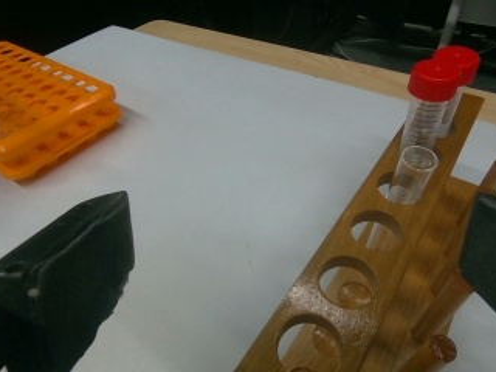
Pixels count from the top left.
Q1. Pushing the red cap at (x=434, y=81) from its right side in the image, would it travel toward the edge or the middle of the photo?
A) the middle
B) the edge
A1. A)

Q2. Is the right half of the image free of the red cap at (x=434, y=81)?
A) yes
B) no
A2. B)

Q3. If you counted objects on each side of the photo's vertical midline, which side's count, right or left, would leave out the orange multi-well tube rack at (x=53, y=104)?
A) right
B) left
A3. A)

